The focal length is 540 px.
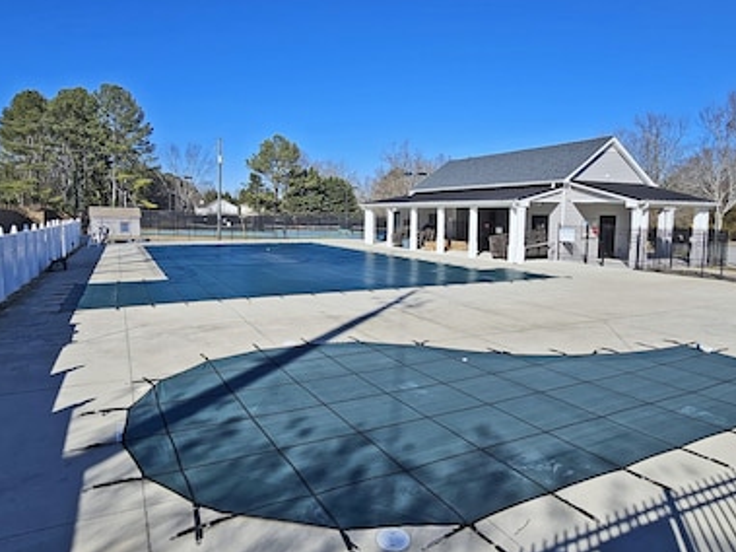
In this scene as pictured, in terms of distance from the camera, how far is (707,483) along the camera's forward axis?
403 centimetres

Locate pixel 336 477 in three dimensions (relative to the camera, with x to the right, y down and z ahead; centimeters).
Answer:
(-22, 145, 403)

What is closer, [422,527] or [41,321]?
[422,527]

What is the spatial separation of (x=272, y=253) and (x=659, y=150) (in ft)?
128

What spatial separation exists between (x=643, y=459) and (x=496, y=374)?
7.81ft

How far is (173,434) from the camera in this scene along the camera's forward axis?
4779 millimetres

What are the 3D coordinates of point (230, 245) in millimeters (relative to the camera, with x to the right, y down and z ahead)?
(-7996, -1825, 31481)

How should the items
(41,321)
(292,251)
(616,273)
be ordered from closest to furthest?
(41,321), (616,273), (292,251)

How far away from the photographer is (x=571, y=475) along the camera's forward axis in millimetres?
4117

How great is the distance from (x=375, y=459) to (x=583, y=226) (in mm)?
22445

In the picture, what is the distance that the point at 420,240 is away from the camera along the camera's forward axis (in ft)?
98.4

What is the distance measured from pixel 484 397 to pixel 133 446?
135 inches

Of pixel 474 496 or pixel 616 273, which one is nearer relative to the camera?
pixel 474 496

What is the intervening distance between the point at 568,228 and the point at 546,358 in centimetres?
1742

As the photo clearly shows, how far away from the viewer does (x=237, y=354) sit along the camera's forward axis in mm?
7498

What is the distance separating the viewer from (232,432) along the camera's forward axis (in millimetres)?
4827

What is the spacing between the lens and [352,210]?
60674mm

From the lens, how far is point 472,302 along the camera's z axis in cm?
1222

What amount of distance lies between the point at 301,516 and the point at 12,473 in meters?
2.24

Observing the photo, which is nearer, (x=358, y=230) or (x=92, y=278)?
(x=92, y=278)

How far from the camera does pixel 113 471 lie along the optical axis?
4086 millimetres

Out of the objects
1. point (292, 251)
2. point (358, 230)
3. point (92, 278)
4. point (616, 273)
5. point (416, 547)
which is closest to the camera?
point (416, 547)

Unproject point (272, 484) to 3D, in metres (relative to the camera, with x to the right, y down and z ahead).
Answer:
(-0.66, 1.45, 3.89)
